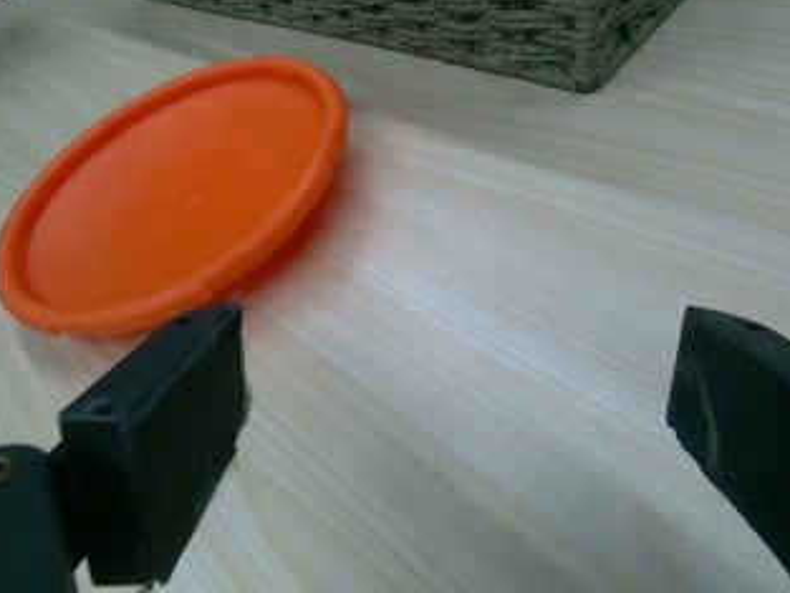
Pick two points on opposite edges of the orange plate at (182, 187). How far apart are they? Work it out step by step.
Actual size ≈ 14.4 cm
Edges: (14, 313), (331, 81)
Size in the image = sqrt((331 - 14)^2 + (313 - 81)^2) = 393 px
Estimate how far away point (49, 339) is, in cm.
20.8
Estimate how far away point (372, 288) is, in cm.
18.0
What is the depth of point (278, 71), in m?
0.24
